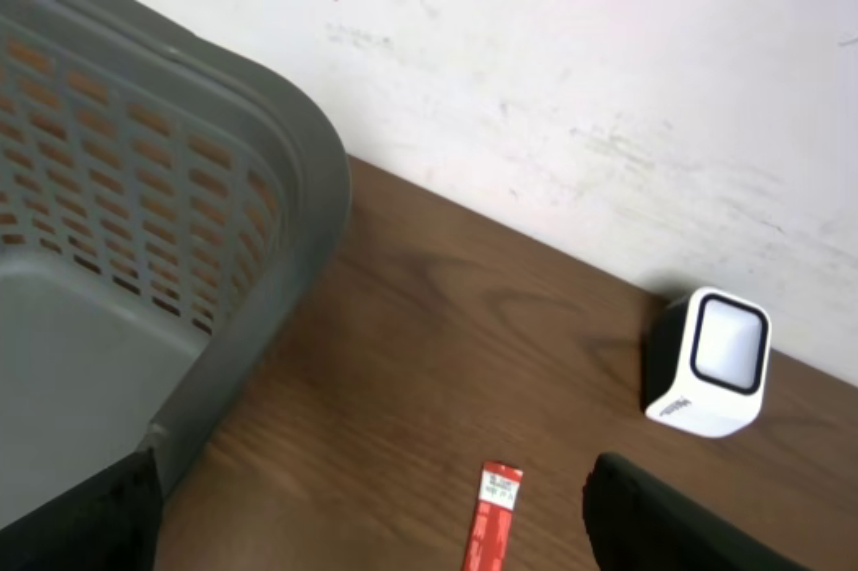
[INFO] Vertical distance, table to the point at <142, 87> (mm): 249
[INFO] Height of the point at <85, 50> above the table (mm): 253
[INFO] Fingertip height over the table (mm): 344
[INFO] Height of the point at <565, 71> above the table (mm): 188
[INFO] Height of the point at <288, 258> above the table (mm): 277
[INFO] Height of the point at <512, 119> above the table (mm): 124
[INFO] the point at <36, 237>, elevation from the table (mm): 54
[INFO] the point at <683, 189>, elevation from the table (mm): 134
